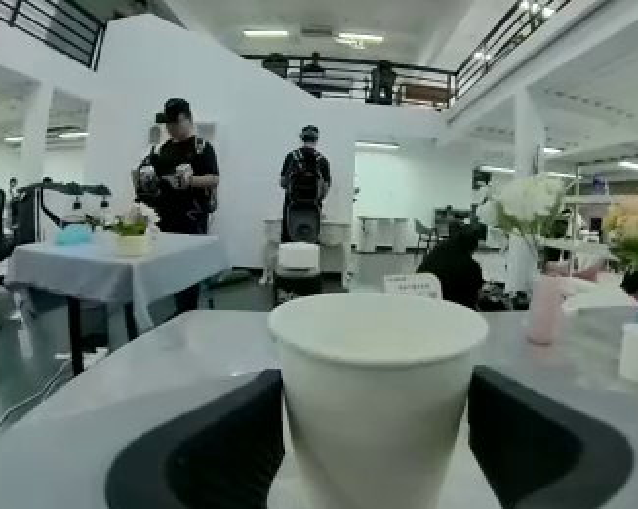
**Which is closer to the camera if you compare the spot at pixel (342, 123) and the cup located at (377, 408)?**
cup located at (377, 408)

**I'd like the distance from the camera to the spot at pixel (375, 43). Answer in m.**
5.50

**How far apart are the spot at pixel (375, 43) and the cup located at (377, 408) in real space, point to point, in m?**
7.27

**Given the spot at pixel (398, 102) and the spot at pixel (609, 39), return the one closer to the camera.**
spot at pixel (609, 39)

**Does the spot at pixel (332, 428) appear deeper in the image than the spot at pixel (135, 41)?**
No

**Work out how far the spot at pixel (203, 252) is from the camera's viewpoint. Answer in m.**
1.42

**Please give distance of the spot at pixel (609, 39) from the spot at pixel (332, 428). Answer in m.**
2.89

